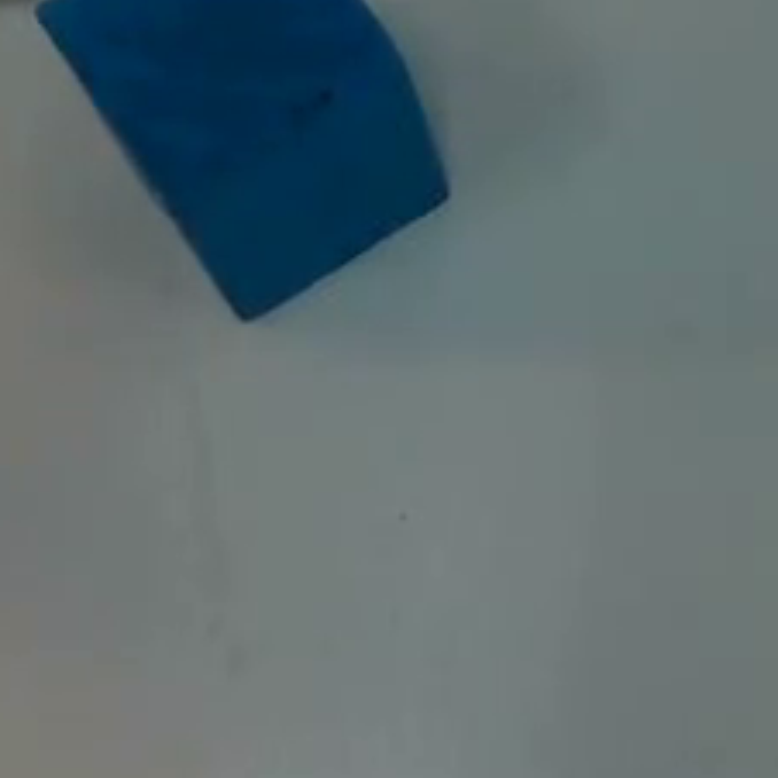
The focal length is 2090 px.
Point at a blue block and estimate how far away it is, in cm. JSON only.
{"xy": [222, 43], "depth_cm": 37.3}
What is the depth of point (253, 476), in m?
0.40
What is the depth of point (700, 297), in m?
0.41
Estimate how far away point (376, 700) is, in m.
0.38
